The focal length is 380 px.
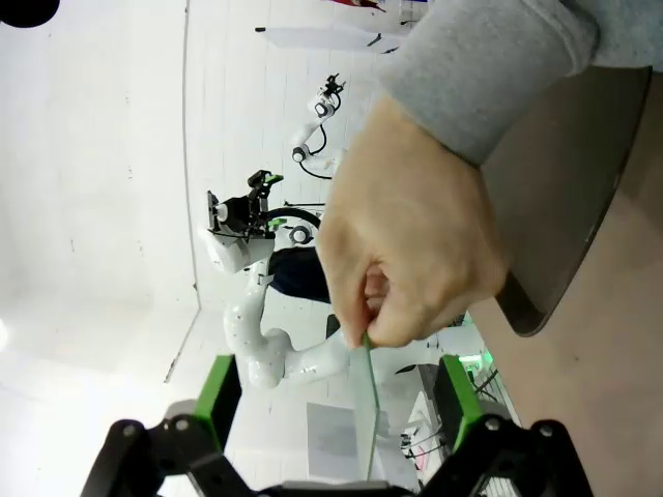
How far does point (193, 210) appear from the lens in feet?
10.581

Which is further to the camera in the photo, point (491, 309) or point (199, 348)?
point (199, 348)

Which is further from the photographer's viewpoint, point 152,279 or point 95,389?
point 152,279

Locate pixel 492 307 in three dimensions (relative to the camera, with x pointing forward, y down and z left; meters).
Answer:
(0.734, 0.105, -0.343)

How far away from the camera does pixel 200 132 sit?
9.444 ft

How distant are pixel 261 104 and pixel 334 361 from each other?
2408 mm

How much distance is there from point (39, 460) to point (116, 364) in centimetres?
122.7

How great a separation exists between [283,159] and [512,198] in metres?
2.831

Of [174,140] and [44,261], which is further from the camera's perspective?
[44,261]

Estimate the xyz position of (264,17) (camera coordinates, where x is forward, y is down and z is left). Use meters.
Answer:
(2.457, -1.894, 0.522)

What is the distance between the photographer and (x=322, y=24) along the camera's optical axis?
2504 mm

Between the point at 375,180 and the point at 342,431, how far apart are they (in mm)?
1366

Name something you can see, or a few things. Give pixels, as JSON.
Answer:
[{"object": "PCB", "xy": [368, 405]}]

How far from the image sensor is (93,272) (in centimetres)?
350.3

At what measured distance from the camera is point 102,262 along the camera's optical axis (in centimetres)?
344.5

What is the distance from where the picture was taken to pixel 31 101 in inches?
100.99

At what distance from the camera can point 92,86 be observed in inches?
101.95

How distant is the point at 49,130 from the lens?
272.8cm
